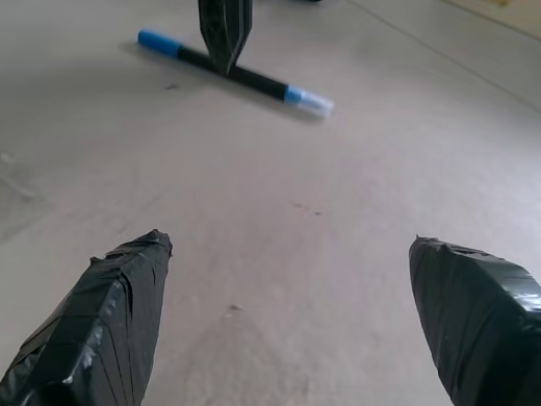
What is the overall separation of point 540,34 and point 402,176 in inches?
10.53

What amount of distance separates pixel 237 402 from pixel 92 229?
0.353 ft

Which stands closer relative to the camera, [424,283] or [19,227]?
[424,283]

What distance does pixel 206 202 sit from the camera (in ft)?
0.73

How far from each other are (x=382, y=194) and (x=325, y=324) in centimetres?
9.6

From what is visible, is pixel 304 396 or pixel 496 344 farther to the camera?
pixel 304 396

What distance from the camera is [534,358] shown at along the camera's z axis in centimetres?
6.2

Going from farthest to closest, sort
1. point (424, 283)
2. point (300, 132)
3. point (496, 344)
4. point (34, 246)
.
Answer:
1. point (300, 132)
2. point (34, 246)
3. point (424, 283)
4. point (496, 344)

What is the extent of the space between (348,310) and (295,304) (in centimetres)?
2.5

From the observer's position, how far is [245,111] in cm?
27.3

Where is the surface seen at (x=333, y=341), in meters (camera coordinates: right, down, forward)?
(0.028, 0.063, 0.184)

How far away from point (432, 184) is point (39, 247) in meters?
0.23

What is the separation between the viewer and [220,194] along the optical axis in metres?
0.23

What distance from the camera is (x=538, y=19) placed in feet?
1.30

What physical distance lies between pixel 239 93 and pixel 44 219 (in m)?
0.15

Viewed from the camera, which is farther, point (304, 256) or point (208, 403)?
point (304, 256)

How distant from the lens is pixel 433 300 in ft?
0.30

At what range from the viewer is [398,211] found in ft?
0.80

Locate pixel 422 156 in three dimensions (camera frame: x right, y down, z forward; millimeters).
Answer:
(100, -30, 278)

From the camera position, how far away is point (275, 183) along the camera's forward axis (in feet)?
0.79

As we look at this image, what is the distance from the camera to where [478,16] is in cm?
42.1

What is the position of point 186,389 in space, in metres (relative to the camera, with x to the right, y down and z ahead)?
(-0.034, 0.075, 0.160)

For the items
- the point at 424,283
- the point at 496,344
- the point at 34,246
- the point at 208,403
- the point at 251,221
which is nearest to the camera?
the point at 496,344
